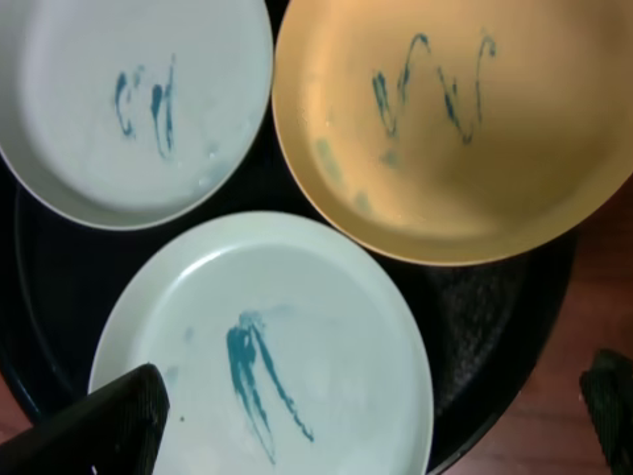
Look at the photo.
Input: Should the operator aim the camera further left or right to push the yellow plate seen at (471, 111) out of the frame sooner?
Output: left
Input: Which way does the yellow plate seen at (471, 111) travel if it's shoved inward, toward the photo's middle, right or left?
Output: left
